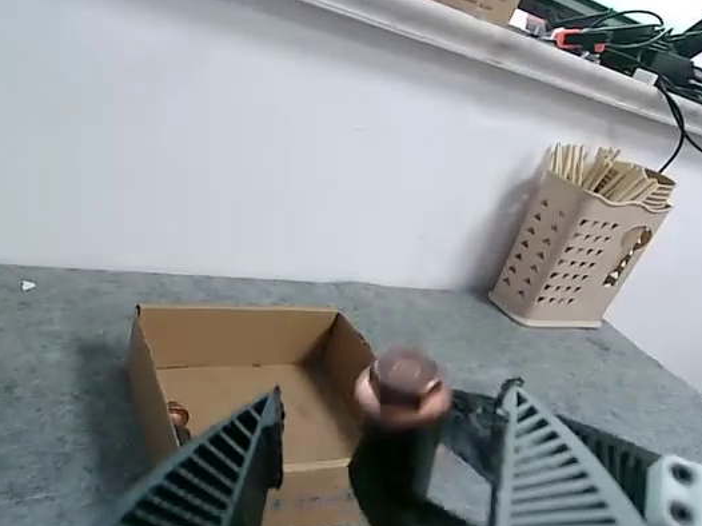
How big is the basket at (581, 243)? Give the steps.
Real size ≈ 15.6 cm
Edge pixels: (545, 326), (603, 198)
Size in pixels = sqrt((603 - 545)^2 + (326 - 198)^2) = 141 px
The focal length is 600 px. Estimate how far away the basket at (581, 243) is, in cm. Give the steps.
Distance = focal length * real size / size in pixels = 600 * 15.6 / 141 = 66.4 cm
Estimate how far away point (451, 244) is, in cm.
66.4
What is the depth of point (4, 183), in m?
0.444
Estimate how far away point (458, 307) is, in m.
0.689
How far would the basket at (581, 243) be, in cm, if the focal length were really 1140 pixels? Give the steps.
Distance = focal length * real size / size in pixels = 1140 * 15.6 / 141 = 126.1 cm
